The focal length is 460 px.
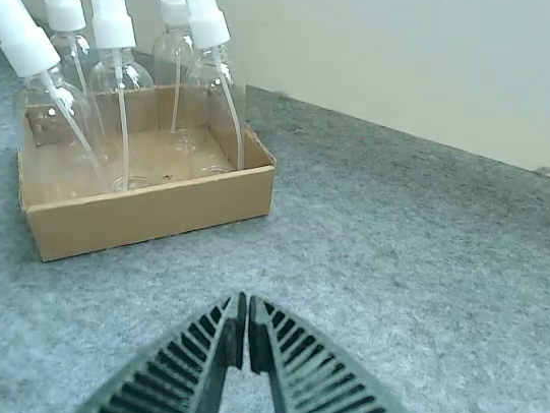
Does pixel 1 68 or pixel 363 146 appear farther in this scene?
pixel 1 68

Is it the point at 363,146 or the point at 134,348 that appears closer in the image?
the point at 134,348

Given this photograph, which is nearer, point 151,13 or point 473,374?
point 473,374

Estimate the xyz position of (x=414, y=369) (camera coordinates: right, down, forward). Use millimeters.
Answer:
(73, 86, 240)

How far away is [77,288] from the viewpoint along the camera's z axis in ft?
0.871

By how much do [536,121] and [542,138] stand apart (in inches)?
0.66

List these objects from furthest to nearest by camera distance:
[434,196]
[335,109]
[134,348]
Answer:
[335,109] > [434,196] > [134,348]

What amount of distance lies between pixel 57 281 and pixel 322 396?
0.743 ft

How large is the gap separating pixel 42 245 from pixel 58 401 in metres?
0.097

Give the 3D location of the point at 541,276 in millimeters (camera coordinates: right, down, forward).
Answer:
(179, 47, 306)

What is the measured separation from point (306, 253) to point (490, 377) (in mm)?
127

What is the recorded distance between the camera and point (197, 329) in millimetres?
108

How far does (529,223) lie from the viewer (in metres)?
0.353

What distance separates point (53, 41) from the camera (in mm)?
317

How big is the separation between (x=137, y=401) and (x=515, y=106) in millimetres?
409

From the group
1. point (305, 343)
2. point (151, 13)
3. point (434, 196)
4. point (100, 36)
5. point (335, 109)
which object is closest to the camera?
point (305, 343)

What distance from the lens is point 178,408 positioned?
0.085 meters

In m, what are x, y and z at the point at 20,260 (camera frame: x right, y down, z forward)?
(-0.153, 0.033, 0.278)

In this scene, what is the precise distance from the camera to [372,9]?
41.5cm

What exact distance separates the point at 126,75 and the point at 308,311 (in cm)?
18.0

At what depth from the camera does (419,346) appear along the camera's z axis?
0.252 m

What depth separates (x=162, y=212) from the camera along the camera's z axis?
0.288 metres

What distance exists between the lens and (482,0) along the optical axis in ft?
1.213
